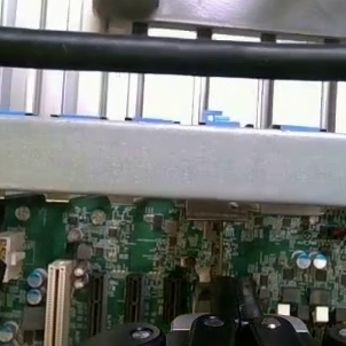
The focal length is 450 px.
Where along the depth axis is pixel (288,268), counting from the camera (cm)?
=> 25.1 cm
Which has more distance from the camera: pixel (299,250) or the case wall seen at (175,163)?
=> pixel (299,250)
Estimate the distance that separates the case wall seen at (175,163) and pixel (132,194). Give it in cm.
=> 1.2 cm
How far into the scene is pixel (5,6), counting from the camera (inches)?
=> 10.8 in
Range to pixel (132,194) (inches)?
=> 4.0 in
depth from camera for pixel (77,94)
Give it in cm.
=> 27.3 cm
